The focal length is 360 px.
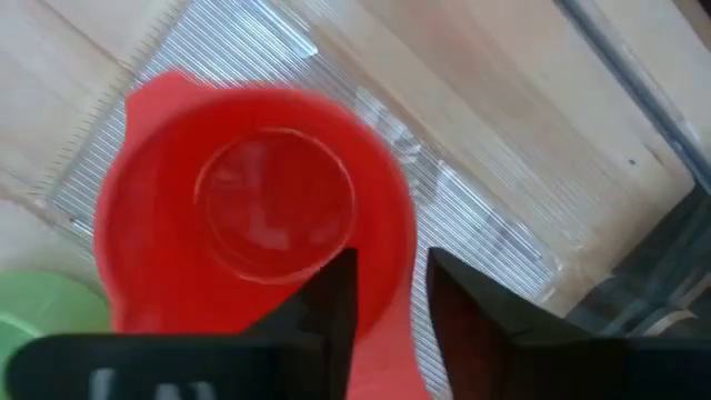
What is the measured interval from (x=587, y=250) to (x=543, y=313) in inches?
5.64

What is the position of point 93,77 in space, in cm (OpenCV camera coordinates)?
(-10.4, -4.9, 14.0)

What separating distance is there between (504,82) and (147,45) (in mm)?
148

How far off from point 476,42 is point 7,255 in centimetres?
22.0

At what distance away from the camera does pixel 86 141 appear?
145 mm

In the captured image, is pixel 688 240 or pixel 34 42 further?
pixel 688 240

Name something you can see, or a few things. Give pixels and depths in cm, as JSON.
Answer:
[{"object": "red cup", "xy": [250, 217], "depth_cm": 13.7}]

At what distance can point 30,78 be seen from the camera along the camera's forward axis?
0.138 meters

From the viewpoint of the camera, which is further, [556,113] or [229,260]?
[556,113]

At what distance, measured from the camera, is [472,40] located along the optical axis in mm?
151

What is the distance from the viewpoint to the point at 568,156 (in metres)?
0.169

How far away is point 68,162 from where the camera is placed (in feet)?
0.481

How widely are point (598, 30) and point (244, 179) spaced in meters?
0.163

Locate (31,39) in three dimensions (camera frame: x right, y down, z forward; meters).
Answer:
(-0.124, -0.062, 0.135)

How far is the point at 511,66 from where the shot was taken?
156mm

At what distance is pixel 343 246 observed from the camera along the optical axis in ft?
0.465

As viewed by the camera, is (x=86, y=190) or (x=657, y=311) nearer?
(x=86, y=190)

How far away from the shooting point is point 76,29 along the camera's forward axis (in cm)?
13.5
